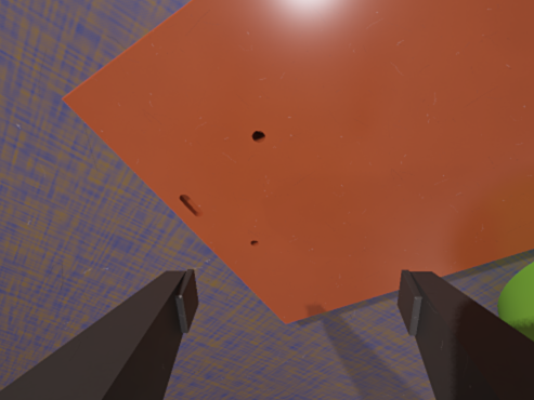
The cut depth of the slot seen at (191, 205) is 0.3 centimetres.
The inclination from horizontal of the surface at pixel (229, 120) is 0 degrees.
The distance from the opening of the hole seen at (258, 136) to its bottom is 1.0 centimetres.
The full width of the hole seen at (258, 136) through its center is 0.6 centimetres.
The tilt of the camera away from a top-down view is 38 degrees.
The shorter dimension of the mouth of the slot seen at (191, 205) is 0.5 centimetres.
